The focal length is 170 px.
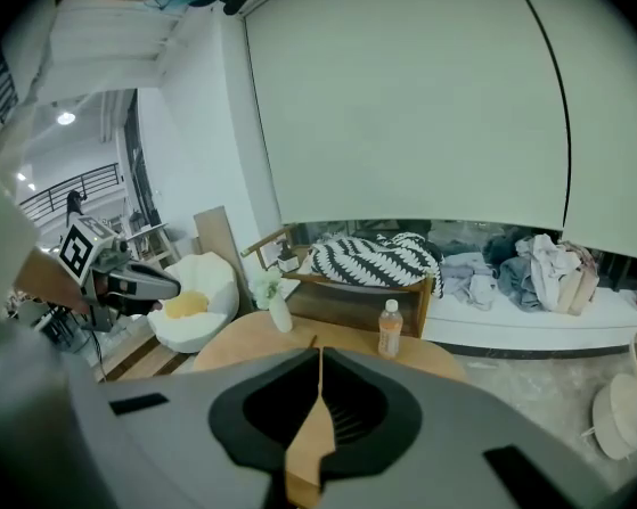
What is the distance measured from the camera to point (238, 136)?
949 millimetres

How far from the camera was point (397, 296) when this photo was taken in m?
0.774

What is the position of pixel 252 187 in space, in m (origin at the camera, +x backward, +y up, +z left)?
(-1.083, 0.447, 0.435)

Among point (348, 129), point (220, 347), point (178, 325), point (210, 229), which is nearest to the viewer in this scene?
point (220, 347)

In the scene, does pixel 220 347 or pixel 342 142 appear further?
pixel 342 142

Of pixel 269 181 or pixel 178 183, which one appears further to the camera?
pixel 178 183

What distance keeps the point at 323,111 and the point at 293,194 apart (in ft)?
1.776

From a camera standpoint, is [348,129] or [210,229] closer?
[348,129]

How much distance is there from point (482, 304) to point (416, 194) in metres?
0.628

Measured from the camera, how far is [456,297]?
28.47 inches

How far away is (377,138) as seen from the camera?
765 millimetres

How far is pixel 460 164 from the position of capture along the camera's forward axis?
623 mm

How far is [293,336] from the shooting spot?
65.6cm

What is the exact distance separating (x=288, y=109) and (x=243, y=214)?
74.8 centimetres

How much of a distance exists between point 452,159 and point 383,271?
2.214 ft

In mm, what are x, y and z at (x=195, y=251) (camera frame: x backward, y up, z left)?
(-1818, 59, 1451)

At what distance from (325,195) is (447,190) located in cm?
66.6

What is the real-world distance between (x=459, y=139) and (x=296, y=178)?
92.3 centimetres

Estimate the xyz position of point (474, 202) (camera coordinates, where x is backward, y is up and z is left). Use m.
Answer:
(-0.650, 0.265, -0.742)

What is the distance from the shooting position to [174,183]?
1.585m

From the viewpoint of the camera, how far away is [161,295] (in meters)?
0.198

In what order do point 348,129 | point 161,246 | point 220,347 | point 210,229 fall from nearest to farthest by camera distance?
point 220,347
point 348,129
point 210,229
point 161,246

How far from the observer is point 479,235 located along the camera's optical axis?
3.200ft
